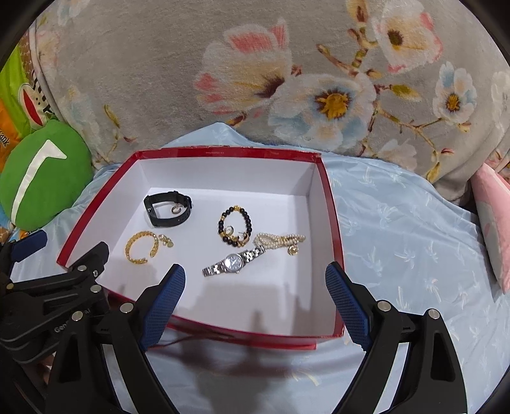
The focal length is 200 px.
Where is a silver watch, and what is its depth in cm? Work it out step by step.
Position in the image: (234, 262)
Endpoints: (202, 272), (257, 256)
Size in pixels = √((257 − 202)² + (272 − 256)²) = 57 px
Real size ≈ 7.7 cm
Distance = focal length × real size ÷ size in pixels = 200 × 7.7 ÷ 57 = 27.0 cm
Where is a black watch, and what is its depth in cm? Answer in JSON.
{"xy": [181, 200], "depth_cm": 32.3}
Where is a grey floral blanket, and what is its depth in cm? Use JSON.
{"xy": [307, 79], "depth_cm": 27.9}
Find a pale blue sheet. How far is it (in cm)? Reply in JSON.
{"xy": [417, 250], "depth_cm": 27.0}
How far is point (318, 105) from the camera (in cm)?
31.7
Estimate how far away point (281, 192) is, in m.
0.340
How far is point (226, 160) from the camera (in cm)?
31.2
